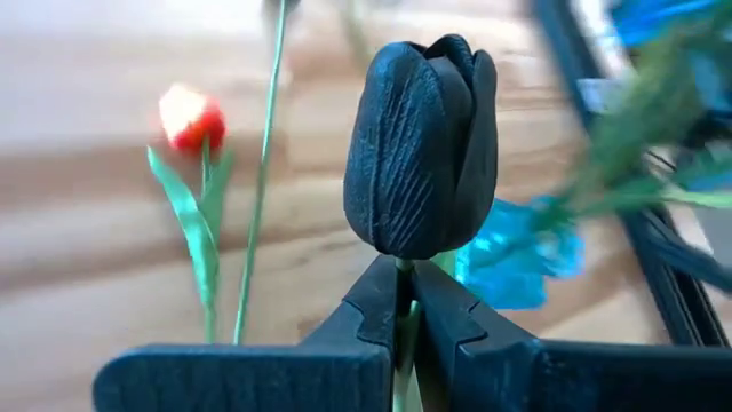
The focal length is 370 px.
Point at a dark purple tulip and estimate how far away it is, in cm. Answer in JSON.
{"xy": [423, 153], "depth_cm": 8.1}
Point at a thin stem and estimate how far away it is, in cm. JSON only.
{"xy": [255, 223], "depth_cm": 27.2}
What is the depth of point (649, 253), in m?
0.45
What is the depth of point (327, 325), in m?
0.06
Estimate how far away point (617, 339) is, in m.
0.41
